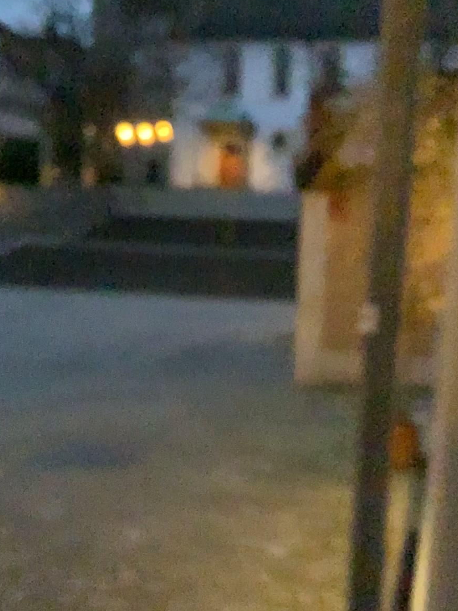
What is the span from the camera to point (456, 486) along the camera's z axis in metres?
0.75

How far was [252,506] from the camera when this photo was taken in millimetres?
4677

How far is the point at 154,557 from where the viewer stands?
3944mm

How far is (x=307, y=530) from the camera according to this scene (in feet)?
13.9

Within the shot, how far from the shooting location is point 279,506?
465 cm

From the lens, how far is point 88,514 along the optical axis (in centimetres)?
464
